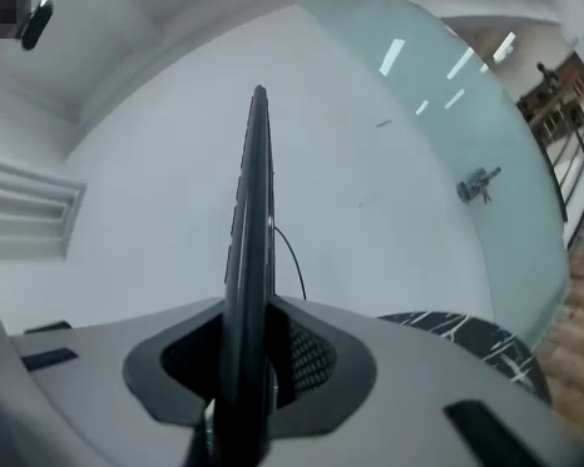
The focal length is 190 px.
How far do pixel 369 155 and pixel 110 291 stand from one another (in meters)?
1.64

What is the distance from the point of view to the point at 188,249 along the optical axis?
0.82 metres

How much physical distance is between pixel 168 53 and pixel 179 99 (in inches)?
34.93

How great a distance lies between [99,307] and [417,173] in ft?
6.55

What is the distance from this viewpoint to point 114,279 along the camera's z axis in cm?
85.6

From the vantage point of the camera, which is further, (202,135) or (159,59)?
(159,59)

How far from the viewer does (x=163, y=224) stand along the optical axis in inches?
32.90

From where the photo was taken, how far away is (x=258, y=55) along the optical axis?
31.65 inches

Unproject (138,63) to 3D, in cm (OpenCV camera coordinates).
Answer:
(-139.6, -160.7, 97.0)

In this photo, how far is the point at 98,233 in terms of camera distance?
0.87 metres

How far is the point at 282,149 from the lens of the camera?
801 mm

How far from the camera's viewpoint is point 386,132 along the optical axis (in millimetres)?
771

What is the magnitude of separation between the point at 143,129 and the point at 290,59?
1009mm

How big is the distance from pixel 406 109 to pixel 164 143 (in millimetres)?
1301

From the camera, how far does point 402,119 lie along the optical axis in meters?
0.76

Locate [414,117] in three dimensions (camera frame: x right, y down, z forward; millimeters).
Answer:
(615, -526, 758)

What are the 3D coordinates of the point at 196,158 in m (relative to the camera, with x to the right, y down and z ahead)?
(-0.480, -0.378, 0.825)

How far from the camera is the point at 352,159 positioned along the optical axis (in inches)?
30.83

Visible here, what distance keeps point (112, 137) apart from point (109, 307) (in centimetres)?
122.3

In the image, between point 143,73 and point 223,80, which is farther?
point 143,73
